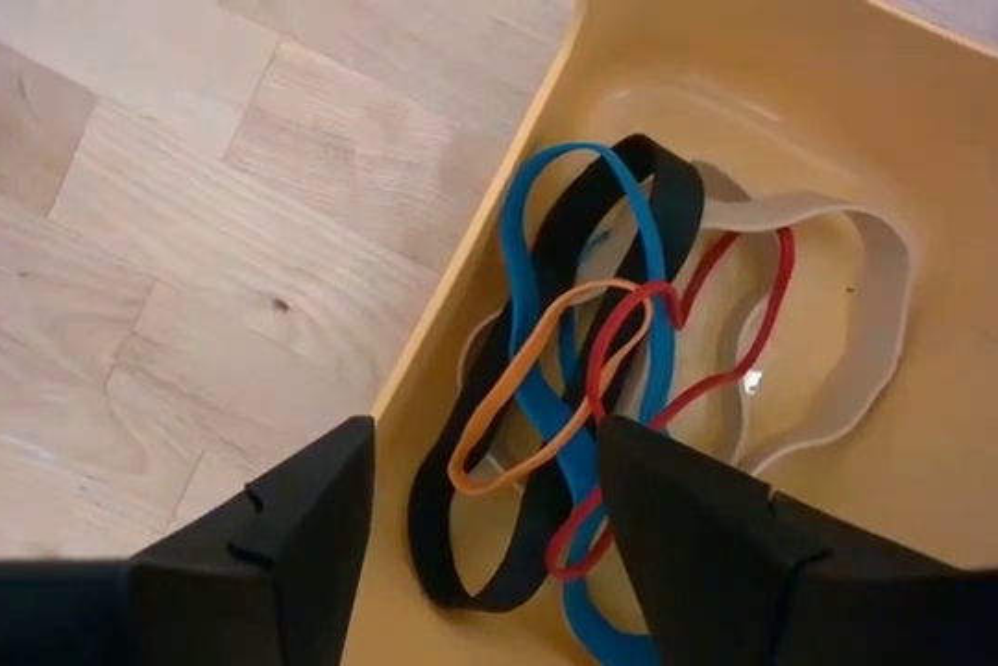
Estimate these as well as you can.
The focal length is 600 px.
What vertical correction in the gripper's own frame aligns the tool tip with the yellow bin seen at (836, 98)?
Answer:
5.9 centimetres up
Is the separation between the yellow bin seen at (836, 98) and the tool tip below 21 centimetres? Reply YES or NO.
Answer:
YES
